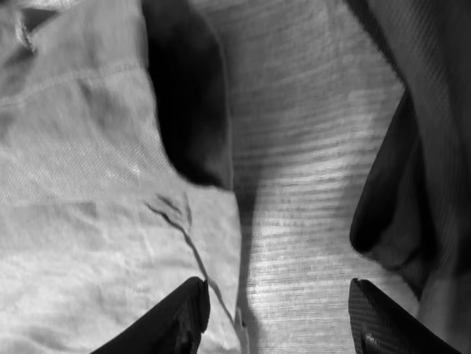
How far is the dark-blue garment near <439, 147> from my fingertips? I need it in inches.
2.4 inches
